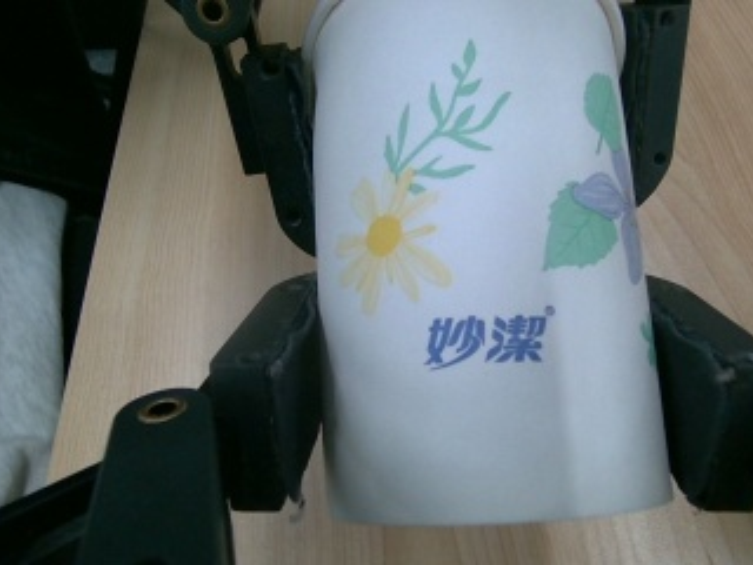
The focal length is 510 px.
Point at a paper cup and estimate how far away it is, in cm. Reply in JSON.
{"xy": [492, 429], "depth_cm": 6.7}
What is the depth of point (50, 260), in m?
0.251
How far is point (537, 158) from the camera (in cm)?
7.1
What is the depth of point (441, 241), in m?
0.070
